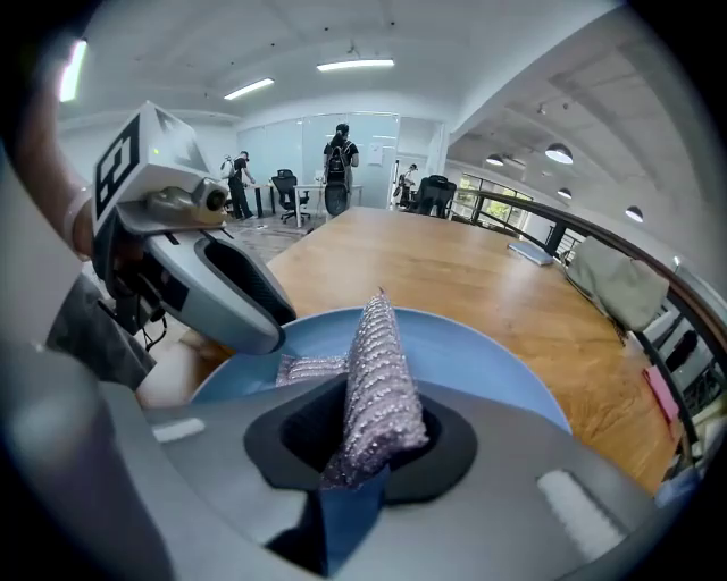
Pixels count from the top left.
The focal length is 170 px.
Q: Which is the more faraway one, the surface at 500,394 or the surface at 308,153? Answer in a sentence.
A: Of the two, the surface at 500,394 and the surface at 308,153, the farther is the surface at 308,153.
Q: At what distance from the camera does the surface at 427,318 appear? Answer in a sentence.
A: Along the camera's viewing axis, the surface at 427,318 is 14.4 centimeters out.
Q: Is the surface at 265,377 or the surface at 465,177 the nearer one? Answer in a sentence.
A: Of the surface at 265,377 and the surface at 465,177, nearest the camera position is the surface at 265,377.
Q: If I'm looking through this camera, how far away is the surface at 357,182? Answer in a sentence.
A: The z-distance from the camera to the surface at 357,182 is 342.2 centimeters.
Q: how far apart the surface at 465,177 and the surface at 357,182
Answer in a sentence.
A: The vector from the surface at 465,177 to the surface at 357,182 has a length of 353.6 centimeters.
